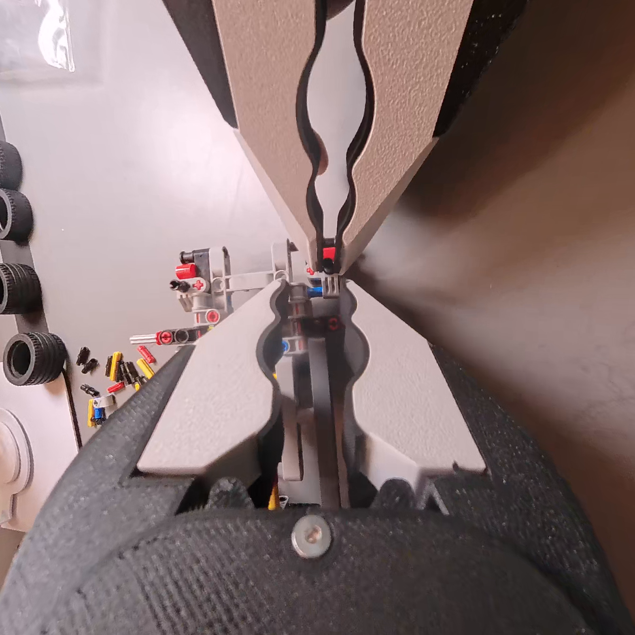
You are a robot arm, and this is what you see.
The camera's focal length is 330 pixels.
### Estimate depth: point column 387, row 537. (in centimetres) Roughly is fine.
Somewhere near 5 centimetres.

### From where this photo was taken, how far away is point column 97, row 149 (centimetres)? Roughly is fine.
It's 24 centimetres away.

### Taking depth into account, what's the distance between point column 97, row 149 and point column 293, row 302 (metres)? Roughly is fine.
About 0.21 metres apart.

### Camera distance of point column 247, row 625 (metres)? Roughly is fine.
Roughly 0.04 metres from the viewpoint.

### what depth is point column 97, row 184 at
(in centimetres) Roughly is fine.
The depth is 24 centimetres.

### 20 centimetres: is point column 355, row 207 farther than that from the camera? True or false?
False

